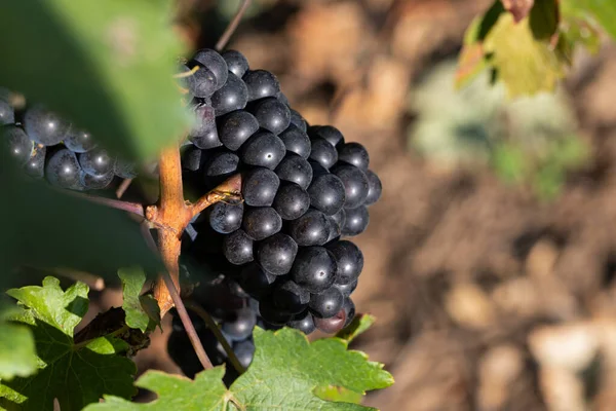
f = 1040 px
Range to the small grape cluster at [276, 195], in cm? Number only. -> 32.0
Say how far the small grape cluster at [276, 195] is from the dark purple grape at [314, 268]. I need it in cm. Number only. -> 2.5
camera to the dark purple grape at [314, 268] distance pls
I need it in cm. Number only. -> 31.8
Estimate the distance between the camera and the green grape leaf at [138, 302]. I need it in cm. Number only. -> 31.3
Quick check: how far is the green grape leaf at [138, 302] from pixel [82, 230], in cm? Number only. -> 7.8
